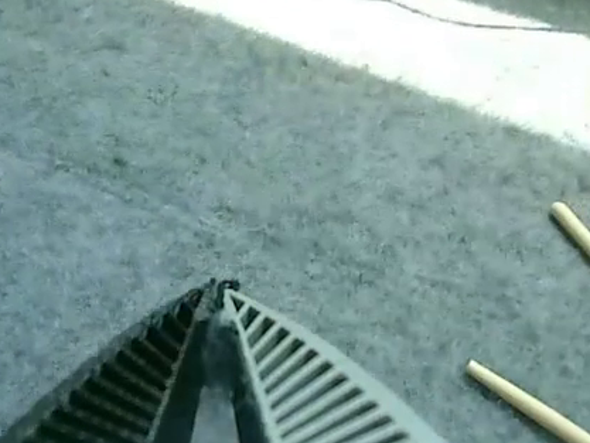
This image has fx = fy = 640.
* **farther item, the spot at (453, 317) vs the spot at (160, 118):** the spot at (160, 118)
* **the spot at (164, 10) camera distance:** 11.4 inches
* **the spot at (157, 64) range from camera:** 10.5 inches
* **less depth (the spot at (275, 297) vs the spot at (248, 68)):** the spot at (275, 297)
* **depth to the spot at (392, 194):** 9.5 inches
* **the spot at (392, 194)–the spot at (275, 297) distance:** 2.5 inches
